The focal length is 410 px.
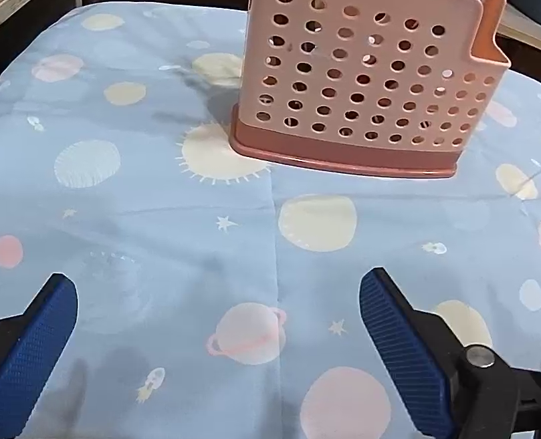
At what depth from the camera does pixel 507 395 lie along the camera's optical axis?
0.198 feet

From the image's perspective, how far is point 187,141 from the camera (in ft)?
0.945

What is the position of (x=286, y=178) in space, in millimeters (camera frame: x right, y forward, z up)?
(11, 282, 28)

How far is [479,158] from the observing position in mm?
336

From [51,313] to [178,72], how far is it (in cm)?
29.7

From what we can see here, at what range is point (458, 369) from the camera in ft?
0.232

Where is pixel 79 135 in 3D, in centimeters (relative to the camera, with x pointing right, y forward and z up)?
(-13.8, 27.2, 5.9)

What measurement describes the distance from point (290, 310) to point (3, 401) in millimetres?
172

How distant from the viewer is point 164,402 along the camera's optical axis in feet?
0.585

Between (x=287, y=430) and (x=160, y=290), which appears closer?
(x=287, y=430)

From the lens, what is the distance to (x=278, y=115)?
26.6cm

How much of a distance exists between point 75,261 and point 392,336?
0.182 meters

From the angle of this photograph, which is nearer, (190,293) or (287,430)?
(287,430)

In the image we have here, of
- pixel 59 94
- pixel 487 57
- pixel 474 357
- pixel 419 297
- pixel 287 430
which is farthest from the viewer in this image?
pixel 59 94

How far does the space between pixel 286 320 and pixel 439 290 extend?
0.102 m

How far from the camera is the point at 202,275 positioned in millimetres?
225

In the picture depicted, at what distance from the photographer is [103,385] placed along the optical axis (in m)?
0.176

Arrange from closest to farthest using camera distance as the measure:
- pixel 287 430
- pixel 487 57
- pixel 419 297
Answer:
pixel 287 430, pixel 419 297, pixel 487 57

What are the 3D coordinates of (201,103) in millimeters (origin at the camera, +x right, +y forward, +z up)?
(-55, 318, 93)

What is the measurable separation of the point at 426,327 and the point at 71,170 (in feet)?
0.793

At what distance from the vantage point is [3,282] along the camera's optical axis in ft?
0.633

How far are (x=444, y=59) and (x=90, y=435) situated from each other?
285mm
